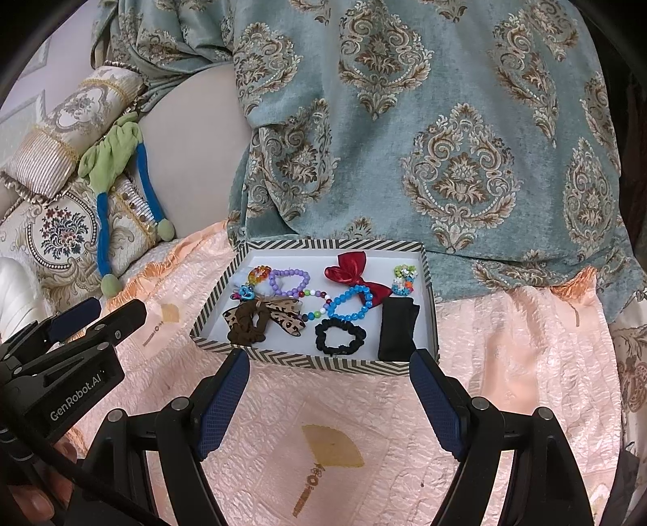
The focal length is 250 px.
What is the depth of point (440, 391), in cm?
7.9
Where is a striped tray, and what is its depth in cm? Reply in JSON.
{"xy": [344, 245], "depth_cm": 43.4}
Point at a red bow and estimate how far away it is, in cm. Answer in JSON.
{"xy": [349, 271], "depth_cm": 38.8}
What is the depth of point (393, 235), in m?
0.42
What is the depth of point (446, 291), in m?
0.35
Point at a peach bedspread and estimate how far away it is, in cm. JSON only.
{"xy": [526, 347], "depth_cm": 26.4}
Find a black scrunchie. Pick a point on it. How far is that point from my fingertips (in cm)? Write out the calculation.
Where the fingertips would meet: at (327, 356), depth ≈ 12.9 cm
Black scrunchie: at (331, 322), depth ≈ 34.0 cm
Forward = object depth - fingertip depth = 34.0 - 12.9 = 21.1 cm
Right of the fingertips ≈ 0.6 cm
Down from the fingertips ≈ 1.1 cm
Straight-line distance = √(forward² + right² + down²) = √(21.1² + 0.6² + 1.1²) = 21.1 cm
